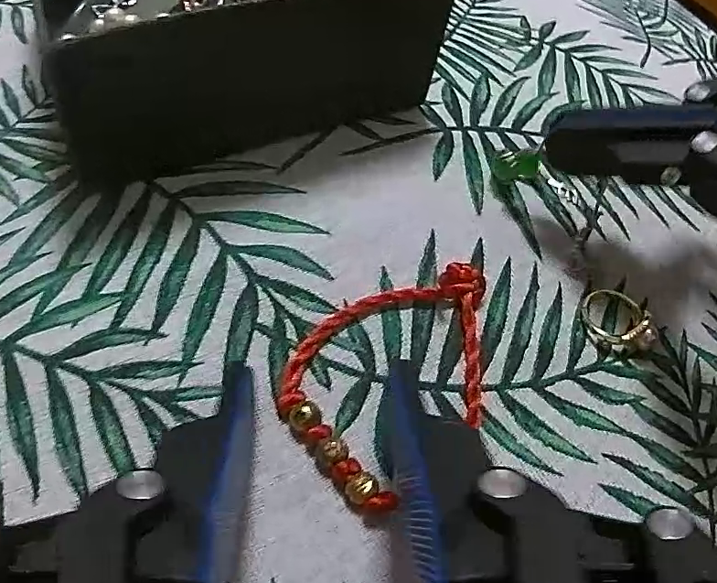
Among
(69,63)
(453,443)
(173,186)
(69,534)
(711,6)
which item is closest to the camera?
(69,534)

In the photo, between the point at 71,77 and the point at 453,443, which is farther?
the point at 71,77

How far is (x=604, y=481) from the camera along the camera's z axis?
0.137 meters

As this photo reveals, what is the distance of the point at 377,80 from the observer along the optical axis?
0.179m

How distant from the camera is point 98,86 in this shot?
0.127m

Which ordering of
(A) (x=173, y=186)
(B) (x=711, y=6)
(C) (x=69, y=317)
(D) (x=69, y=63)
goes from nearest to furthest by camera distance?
1. (D) (x=69, y=63)
2. (C) (x=69, y=317)
3. (A) (x=173, y=186)
4. (B) (x=711, y=6)

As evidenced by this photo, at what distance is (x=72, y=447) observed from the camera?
0.394ft

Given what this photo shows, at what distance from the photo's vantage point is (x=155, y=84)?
13.7cm

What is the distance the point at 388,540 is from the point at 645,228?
0.475 ft

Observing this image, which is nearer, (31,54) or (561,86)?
(31,54)

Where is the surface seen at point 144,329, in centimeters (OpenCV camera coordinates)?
(-5.5, 1.1, 14.0)

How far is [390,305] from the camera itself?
15.6cm

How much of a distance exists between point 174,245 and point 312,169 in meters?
0.052

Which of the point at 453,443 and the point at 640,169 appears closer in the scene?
the point at 453,443

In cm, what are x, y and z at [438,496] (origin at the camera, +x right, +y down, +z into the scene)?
(1.2, 3.1, 8.2)

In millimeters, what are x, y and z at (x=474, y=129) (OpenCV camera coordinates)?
(44, -60, 202)

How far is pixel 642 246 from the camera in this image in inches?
7.29

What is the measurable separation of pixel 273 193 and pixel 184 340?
0.185 feet

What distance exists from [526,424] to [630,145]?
3.21 inches

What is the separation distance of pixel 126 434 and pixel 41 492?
26mm

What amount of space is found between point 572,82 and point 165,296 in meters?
0.200

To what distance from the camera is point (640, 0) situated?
312 millimetres

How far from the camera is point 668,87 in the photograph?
25.2 centimetres
